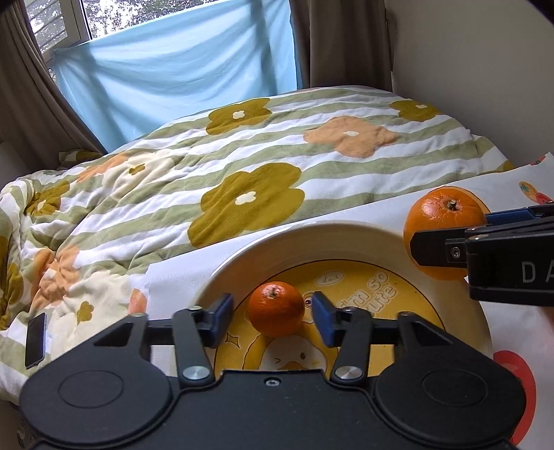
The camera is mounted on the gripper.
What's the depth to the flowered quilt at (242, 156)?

28.1 in.

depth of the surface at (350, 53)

42.0 in.

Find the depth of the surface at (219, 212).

22.2 in.

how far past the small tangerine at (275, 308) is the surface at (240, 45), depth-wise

35.8 in.

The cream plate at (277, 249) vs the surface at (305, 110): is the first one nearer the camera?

Yes.

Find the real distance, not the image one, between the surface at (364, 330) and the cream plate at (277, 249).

4.5 in.

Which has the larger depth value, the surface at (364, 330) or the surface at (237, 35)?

The surface at (237, 35).

